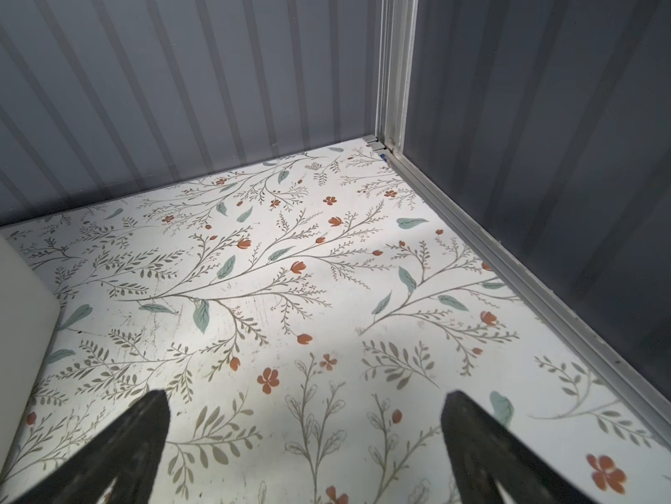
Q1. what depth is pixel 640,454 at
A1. 6.9 inches.

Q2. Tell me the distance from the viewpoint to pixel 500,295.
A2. 9.8 inches.

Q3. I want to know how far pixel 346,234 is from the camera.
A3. 12.2 inches.

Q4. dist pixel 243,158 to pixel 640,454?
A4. 19.6 inches.

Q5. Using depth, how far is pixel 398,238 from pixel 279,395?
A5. 7.1 inches.

